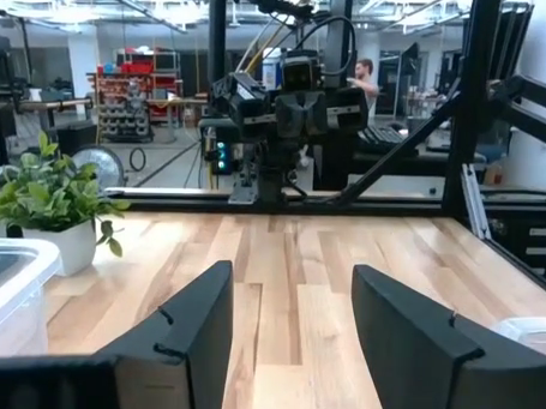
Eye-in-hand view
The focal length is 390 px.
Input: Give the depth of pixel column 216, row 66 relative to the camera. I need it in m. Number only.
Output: 1.03
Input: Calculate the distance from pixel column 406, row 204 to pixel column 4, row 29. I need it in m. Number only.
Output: 4.62
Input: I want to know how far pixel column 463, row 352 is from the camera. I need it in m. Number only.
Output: 0.06
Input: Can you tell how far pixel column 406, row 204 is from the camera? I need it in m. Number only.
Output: 0.76
